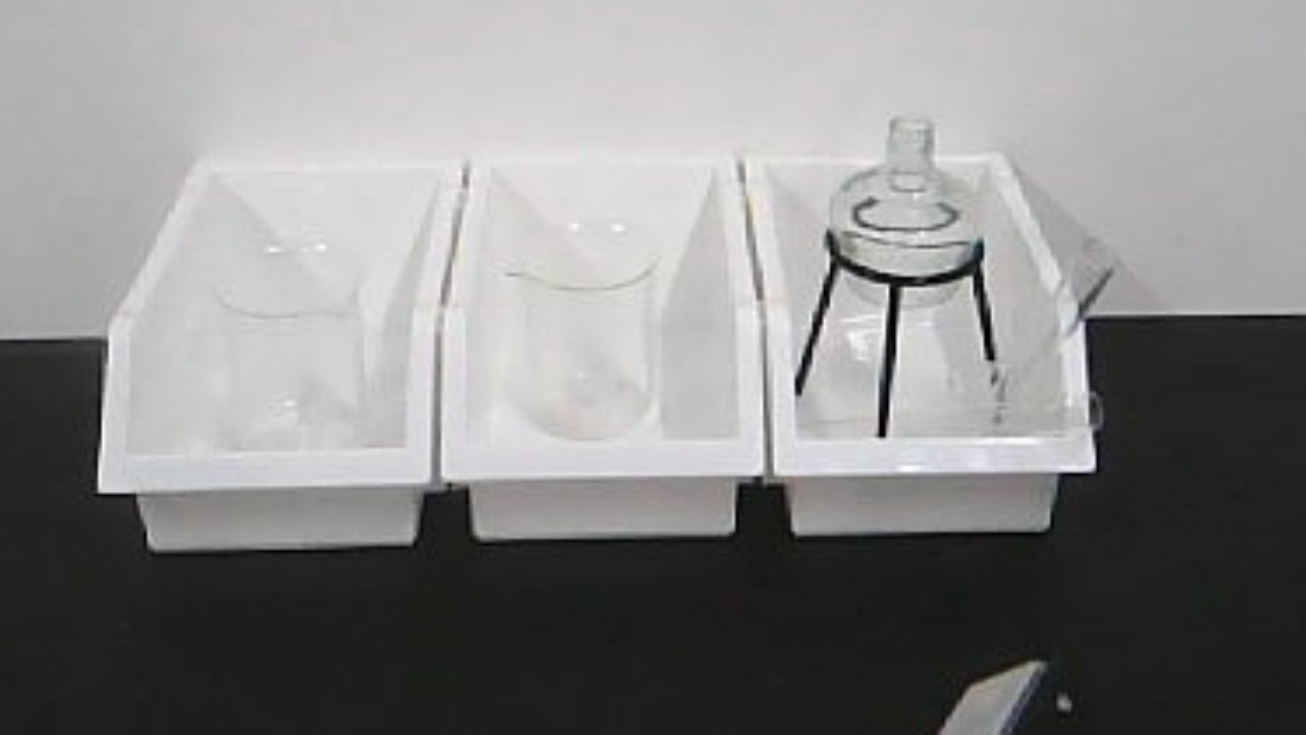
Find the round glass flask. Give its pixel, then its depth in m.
(912, 215), 0.893 m
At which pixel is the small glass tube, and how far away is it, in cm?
(1069, 320), 83.7 cm
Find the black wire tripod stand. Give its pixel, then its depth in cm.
(891, 316), 102.0 cm
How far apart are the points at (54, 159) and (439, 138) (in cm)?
22.1
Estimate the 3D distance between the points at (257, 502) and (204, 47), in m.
0.273
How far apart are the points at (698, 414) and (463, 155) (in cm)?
20.0
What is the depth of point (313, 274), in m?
1.000
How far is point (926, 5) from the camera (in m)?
0.970
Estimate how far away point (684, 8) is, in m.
0.968
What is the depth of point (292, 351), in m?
0.996
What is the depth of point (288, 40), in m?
0.963
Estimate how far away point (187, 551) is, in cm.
84.6
